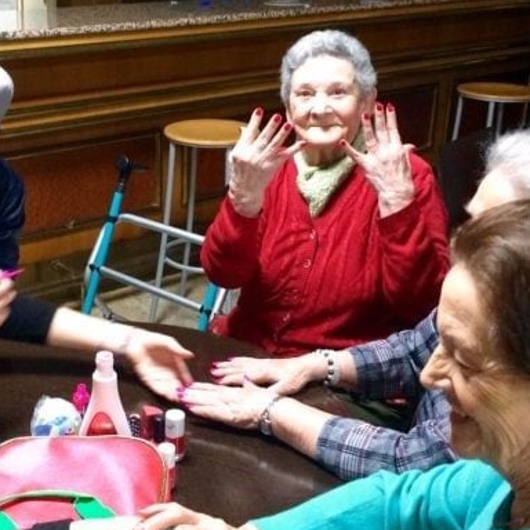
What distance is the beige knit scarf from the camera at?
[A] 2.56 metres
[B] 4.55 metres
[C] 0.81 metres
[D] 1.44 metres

[A]

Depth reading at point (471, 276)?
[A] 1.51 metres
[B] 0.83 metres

[A]

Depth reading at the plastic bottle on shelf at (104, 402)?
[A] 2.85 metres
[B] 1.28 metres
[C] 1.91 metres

[C]

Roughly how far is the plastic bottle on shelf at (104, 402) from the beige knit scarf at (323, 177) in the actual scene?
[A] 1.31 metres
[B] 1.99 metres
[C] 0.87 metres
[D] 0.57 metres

[C]

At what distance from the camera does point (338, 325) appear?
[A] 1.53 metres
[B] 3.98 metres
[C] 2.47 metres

[C]

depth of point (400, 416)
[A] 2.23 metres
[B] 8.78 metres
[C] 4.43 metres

[A]

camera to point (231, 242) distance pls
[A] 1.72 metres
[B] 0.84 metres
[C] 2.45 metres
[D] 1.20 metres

[C]

